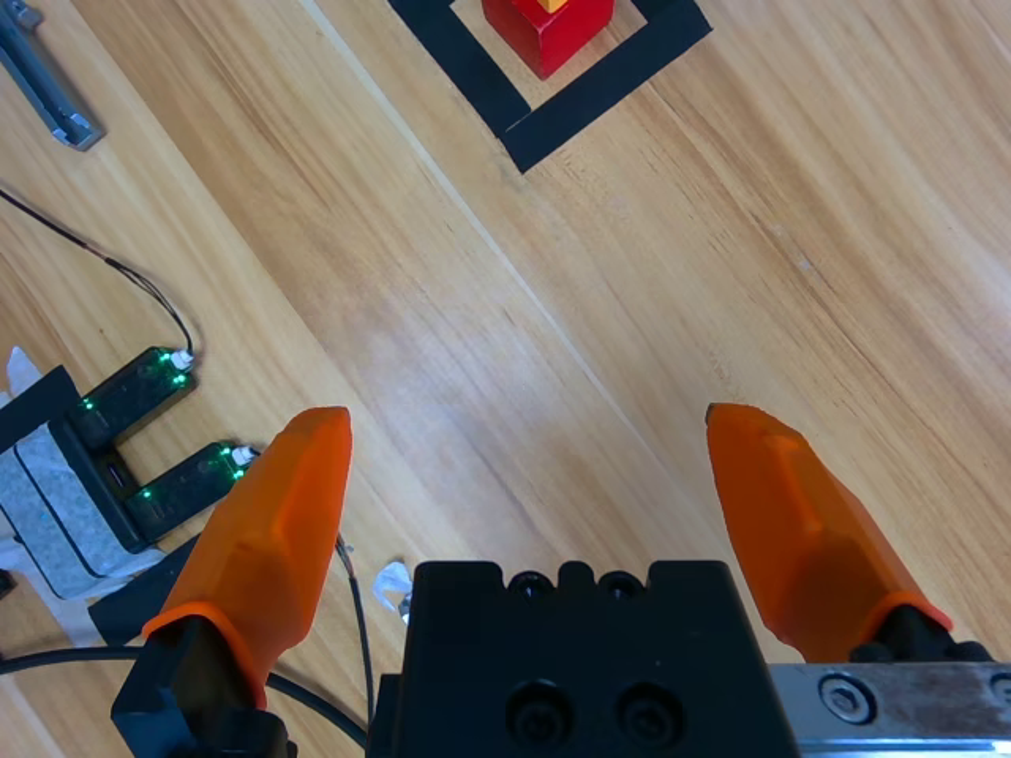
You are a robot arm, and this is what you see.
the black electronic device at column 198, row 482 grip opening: 2 centimetres
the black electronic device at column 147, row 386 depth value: 28 centimetres
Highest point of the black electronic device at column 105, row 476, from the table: 2 centimetres
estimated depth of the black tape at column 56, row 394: 29 centimetres
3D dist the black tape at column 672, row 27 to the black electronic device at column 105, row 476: 32 centimetres
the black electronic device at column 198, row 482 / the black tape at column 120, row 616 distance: 8 centimetres
